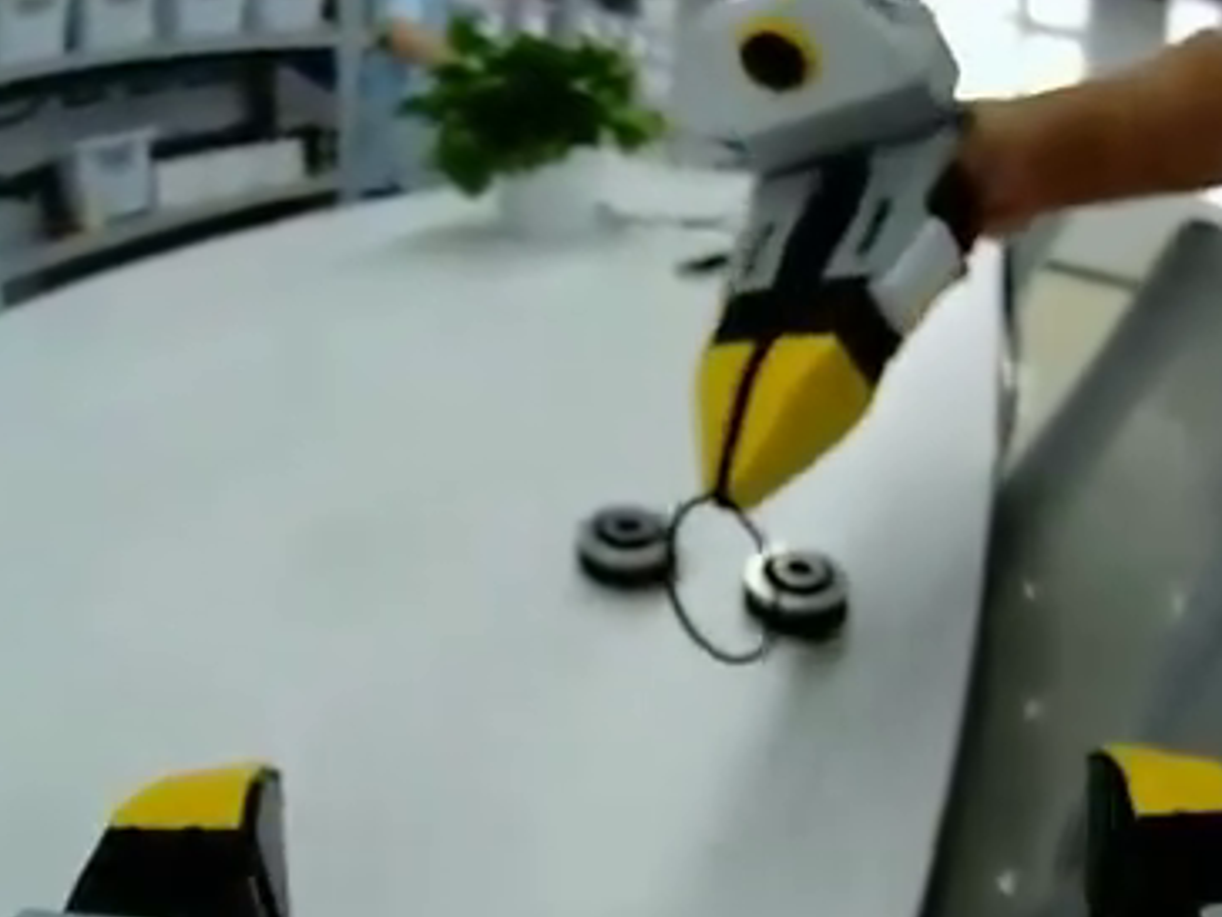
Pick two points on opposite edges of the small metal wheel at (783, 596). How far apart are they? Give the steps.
Physical size ≈ 3.9 cm
Opposite edges: (746, 596), (847, 596)
Apparent size = 847 − 746 = 101 px
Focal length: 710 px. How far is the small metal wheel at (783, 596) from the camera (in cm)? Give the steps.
Depth = focal length × physical size ÷ apparent size = 710 × 3.9 ÷ 101 = 27.4 cm
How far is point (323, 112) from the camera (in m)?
2.676
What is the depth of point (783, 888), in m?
0.170
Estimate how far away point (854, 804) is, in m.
0.197
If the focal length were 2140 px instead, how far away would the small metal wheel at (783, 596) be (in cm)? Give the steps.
Depth = focal length × physical size ÷ apparent size = 2140 × 3.9 ÷ 101 = 82.6 cm
